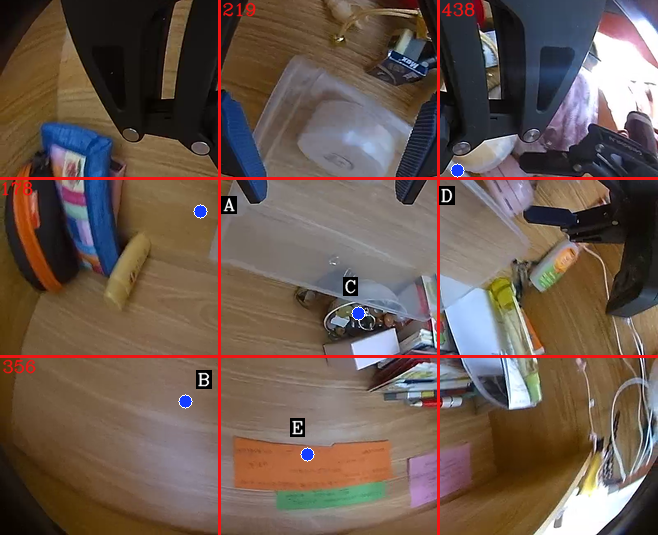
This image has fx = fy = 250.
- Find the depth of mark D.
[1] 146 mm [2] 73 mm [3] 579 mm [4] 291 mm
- [1]
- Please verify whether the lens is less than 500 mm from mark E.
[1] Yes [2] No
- [1]
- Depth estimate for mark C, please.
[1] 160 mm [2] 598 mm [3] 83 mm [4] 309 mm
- [4]
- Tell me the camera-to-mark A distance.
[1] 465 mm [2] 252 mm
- [2]
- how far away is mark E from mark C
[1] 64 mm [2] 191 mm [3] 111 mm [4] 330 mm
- [2]
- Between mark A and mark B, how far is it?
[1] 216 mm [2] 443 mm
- [1]
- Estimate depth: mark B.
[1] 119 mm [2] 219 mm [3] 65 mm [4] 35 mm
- [2]
